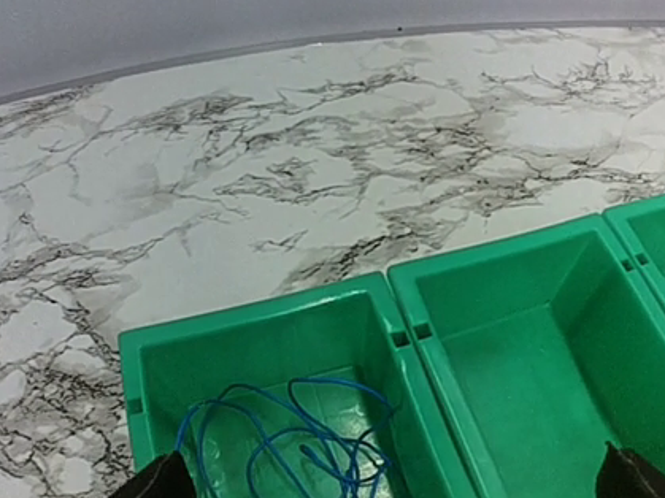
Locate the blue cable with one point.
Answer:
[291,454]

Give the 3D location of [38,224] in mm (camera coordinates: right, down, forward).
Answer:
(-213, -14, 350)

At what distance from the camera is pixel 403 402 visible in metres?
0.212

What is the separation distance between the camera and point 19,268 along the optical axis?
0.329 metres

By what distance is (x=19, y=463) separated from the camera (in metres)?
0.256

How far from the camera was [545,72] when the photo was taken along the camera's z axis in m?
0.452

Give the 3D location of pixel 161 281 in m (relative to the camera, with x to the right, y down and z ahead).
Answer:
(-0.108, 0.021, 0.325)

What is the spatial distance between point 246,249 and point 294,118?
127mm

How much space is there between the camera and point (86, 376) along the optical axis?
28.8cm

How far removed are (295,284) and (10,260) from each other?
0.206 metres

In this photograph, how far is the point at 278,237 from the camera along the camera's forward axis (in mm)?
345

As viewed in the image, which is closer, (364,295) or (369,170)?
(364,295)

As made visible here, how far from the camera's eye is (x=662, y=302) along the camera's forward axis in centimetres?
22.3

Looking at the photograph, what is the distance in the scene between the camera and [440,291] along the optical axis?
0.816 feet

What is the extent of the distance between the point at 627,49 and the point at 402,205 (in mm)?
346

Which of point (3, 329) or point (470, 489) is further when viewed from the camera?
point (3, 329)

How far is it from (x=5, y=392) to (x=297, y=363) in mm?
185

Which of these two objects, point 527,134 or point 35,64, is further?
point 35,64
